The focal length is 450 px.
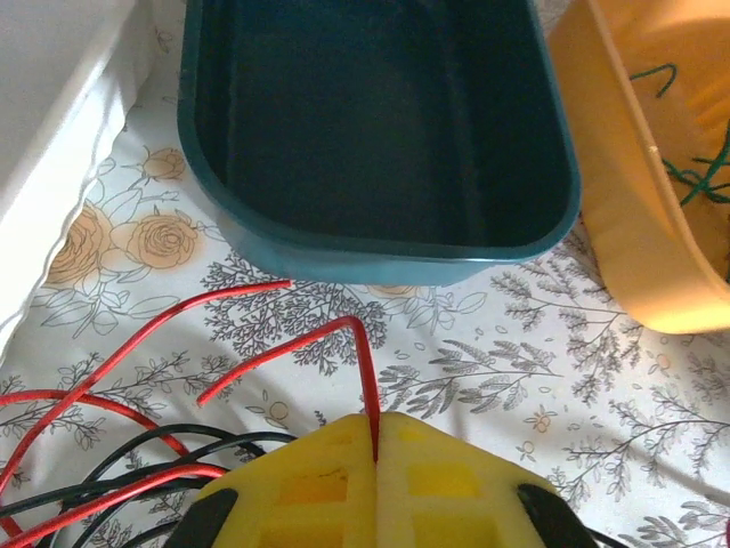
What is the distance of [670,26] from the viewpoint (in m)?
0.325

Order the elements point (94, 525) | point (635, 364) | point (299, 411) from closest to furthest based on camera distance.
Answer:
point (94, 525), point (299, 411), point (635, 364)

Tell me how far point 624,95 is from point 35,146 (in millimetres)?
255

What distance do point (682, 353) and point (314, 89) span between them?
26.5 cm

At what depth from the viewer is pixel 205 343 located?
0.186m

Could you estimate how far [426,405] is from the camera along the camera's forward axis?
0.204 meters

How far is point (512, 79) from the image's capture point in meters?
0.233

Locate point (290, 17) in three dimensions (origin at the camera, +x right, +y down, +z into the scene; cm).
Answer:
(-4.7, -15.2, 26.1)

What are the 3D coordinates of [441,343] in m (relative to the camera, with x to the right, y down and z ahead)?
(0.036, 0.033, 0.218)

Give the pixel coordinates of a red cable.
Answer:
(364, 353)

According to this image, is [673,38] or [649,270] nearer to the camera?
[649,270]

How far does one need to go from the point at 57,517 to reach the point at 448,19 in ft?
1.061

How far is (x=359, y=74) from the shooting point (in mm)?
261

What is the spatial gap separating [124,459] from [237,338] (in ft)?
0.197

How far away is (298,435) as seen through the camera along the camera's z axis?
18.4cm

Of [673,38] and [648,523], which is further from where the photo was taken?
[673,38]

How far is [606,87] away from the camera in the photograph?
23.9 centimetres

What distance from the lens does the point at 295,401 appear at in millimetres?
188
